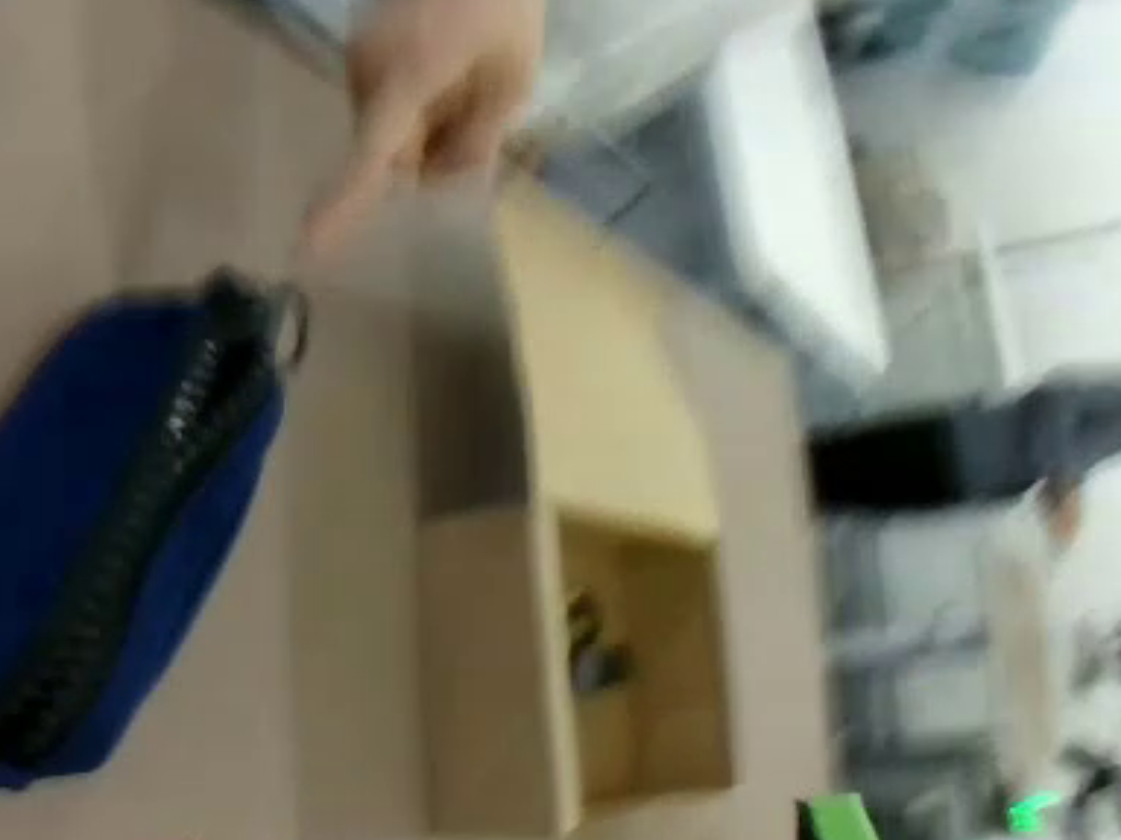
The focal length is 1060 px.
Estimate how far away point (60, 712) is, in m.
0.309
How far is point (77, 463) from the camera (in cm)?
34.6
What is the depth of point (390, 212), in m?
0.621
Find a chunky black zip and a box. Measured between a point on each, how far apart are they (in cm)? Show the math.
Chunky black zip: at (223, 387), depth: about 37.4 cm
Box: at (598, 513), depth: about 61.0 cm
Difference in the image plane: about 16.4 cm
Depth difference = 61.0 - 37.4 = 23.6 cm
Straight-line distance = sqrt(difference in the image plane^2 + depth difference^2) = sqrt(16.4^2 + 23.6^2) = 28.7 cm
